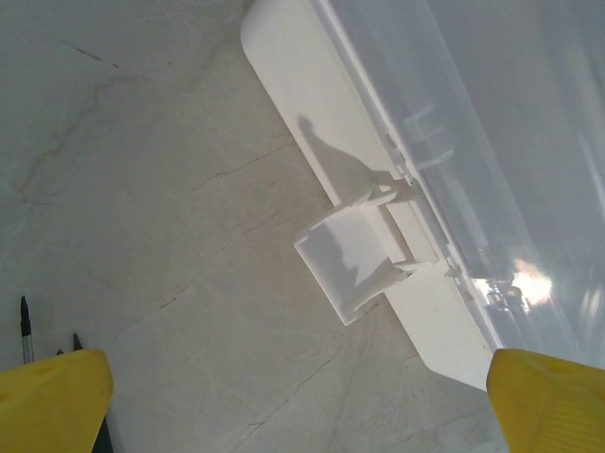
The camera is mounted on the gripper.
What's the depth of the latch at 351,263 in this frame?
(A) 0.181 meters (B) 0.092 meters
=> (A)
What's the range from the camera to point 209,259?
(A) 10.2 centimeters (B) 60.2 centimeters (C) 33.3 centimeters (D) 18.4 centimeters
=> (D)
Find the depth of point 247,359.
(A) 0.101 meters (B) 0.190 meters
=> (B)
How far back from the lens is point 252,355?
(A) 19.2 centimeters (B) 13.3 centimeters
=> (A)
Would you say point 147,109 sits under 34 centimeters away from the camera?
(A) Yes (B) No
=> (A)
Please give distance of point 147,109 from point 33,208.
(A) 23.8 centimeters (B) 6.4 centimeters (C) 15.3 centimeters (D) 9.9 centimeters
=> (B)
